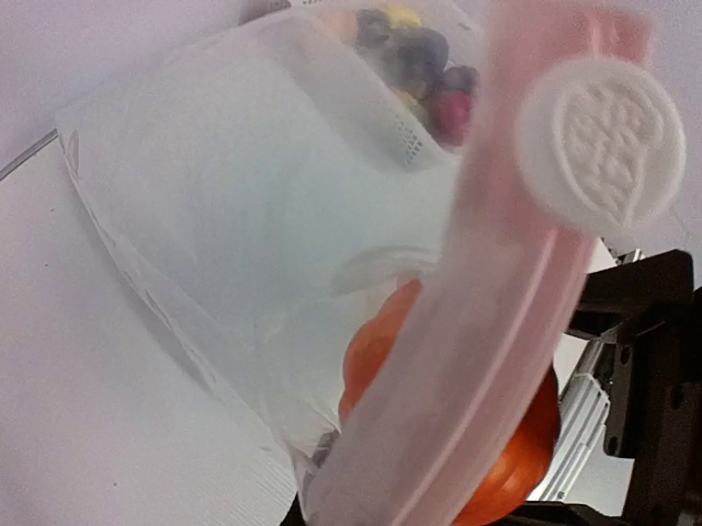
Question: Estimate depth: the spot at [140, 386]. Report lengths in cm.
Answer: 31.8 cm.

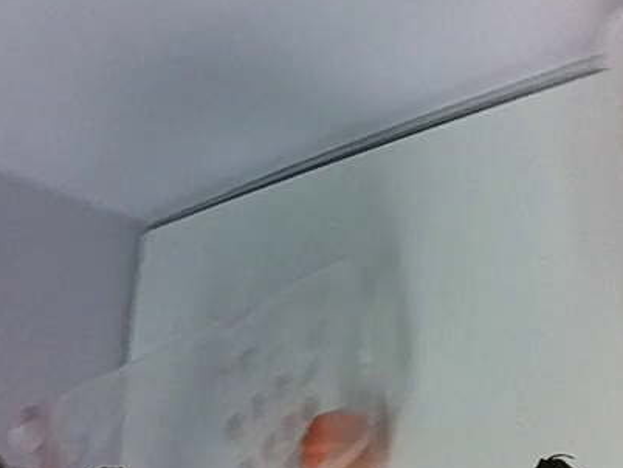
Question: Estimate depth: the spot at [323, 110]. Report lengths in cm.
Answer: 60.0 cm.

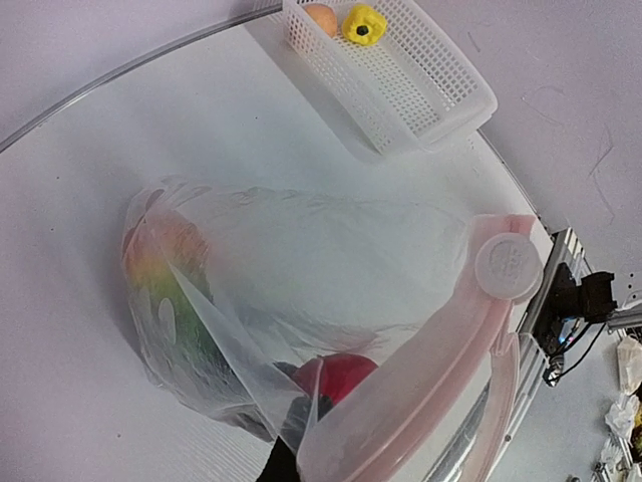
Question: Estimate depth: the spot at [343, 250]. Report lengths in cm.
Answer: 42.7 cm.

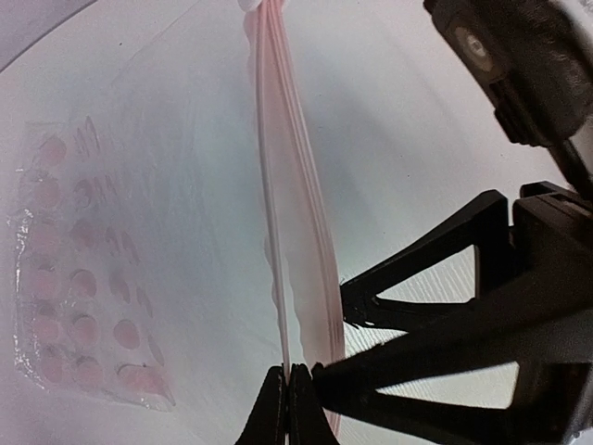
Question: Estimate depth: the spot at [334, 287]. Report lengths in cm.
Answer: 24.6 cm.

